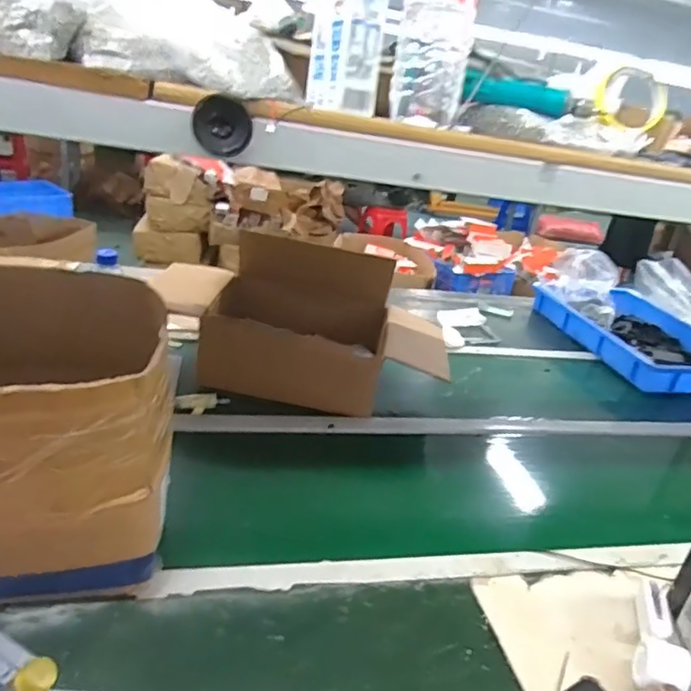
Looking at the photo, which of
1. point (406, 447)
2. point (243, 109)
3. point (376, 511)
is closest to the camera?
point (243, 109)

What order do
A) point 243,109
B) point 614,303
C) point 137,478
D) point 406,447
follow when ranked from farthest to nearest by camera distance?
point 614,303, point 406,447, point 137,478, point 243,109

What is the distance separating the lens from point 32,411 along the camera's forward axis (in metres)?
0.531

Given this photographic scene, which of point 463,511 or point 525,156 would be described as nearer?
point 525,156

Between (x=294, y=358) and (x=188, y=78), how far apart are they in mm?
603

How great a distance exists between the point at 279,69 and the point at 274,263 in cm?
65.1

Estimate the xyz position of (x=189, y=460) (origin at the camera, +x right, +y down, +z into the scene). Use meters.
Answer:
(-0.253, 0.186, 0.969)

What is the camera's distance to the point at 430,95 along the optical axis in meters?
0.572

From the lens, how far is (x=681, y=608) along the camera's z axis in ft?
2.527

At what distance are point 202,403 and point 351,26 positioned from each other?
700 mm

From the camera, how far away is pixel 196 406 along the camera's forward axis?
1045 mm

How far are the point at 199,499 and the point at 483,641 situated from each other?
0.436 m

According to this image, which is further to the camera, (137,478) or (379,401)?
(379,401)

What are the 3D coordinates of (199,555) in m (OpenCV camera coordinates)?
(-0.194, 0.279, 0.792)

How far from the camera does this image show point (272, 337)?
1.066 metres

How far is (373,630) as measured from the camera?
69.4 centimetres

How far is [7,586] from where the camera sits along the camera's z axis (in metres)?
0.617

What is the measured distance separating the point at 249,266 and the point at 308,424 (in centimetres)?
34.2

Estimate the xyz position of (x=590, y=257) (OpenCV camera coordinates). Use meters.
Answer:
(0.727, -0.261, 1.770)

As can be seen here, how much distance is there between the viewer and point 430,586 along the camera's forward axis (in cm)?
77.2

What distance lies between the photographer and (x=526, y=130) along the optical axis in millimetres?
643

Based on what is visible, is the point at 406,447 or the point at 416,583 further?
the point at 406,447

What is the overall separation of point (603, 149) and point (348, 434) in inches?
25.32
